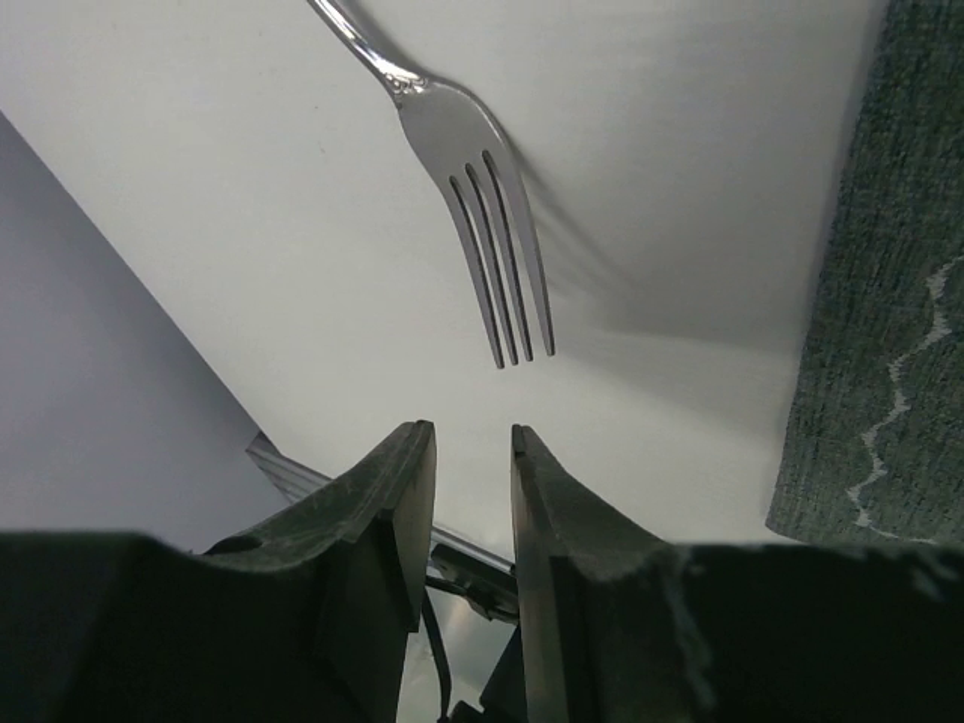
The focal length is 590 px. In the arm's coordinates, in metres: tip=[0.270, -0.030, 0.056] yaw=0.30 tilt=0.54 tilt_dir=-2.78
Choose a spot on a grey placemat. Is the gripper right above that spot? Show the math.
Grey placemat: at (871, 473)
Spot straight below the gripper: (542, 332)
Offset right in the image ≈ 0.091 m
Offset up in the image ≈ -0.002 m
Image right, in the arm's axes = (cos(yaw), sin(yaw)) = (cos(0.30), sin(0.30)) = (0.955, 0.296)
Image up, in the arm's axes = (-sin(yaw), cos(yaw)) = (-0.296, 0.955)
Move = offset right × image right + offset up × image up = 0.091 × (0.955, 0.296) + (-0.002) × (-0.296, 0.955) = (0.087, 0.025) m
Goal = tip + move = (0.270, -0.030) + (0.087, 0.025) = (0.357, -0.005) m
Distance to move = √(0.087² + 0.025²) = 0.091 m
Lined up (within 0.02 m)? 0.091 ≥ 0.02, so no
